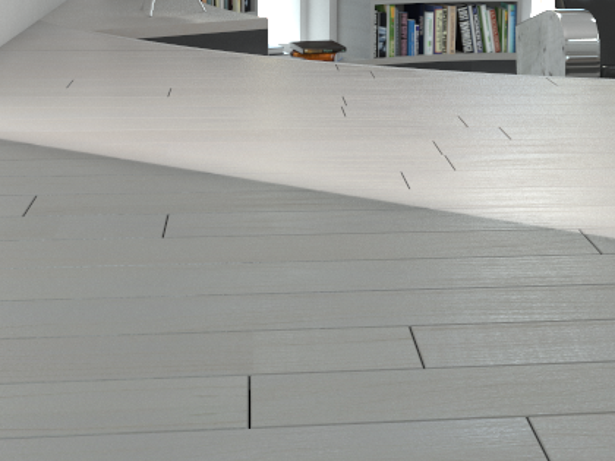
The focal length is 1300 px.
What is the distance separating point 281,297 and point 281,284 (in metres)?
0.05

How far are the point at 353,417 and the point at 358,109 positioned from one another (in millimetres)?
1653

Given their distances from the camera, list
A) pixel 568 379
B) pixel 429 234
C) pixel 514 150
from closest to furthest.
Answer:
1. pixel 568 379
2. pixel 429 234
3. pixel 514 150

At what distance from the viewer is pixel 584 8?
18.6 feet

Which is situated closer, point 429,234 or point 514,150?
point 429,234

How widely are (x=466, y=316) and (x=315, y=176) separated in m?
0.74

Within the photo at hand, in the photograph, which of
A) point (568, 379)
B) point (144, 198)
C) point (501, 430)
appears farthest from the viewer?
point (144, 198)

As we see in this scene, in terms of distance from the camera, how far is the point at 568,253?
1788 millimetres

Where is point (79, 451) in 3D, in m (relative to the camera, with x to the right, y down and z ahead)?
(-0.20, 0.19, 1.22)

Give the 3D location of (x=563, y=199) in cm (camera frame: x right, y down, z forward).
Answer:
(41, -5, 208)

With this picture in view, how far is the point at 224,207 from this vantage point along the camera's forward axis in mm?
2047

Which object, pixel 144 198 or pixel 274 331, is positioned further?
pixel 144 198

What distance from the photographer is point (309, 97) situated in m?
3.01

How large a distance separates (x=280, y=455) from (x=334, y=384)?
0.17 m

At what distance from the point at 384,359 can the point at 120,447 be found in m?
0.32

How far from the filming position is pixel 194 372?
1394 mm

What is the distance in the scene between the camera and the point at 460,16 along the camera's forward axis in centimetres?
747

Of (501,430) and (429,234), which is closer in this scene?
(501,430)

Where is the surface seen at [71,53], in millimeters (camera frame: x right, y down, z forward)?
(-663, -500, 3705)

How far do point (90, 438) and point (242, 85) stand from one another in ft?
6.56

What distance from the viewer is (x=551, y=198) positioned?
82.2 inches

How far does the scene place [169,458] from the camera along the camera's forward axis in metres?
1.20

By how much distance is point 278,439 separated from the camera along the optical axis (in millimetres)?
1233
